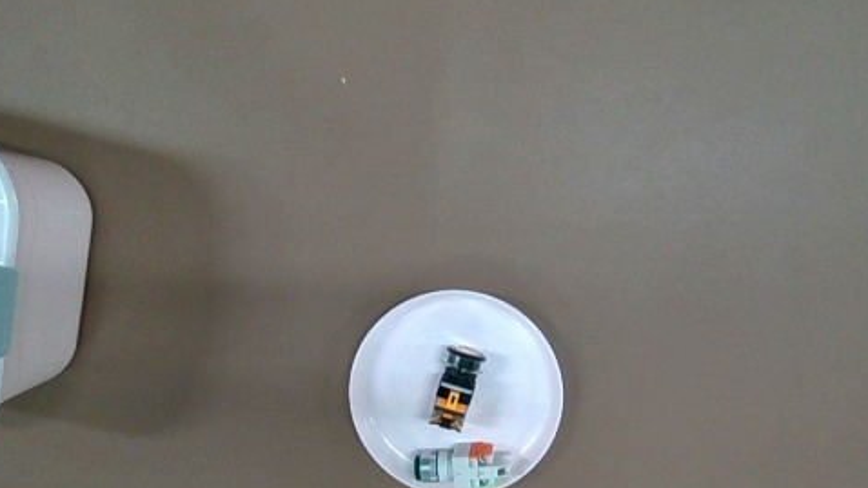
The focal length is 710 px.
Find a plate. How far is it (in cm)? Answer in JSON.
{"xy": [516, 410], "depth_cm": 61.3}
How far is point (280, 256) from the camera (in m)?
0.607
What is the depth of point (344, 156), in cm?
59.0
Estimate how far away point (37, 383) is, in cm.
57.8
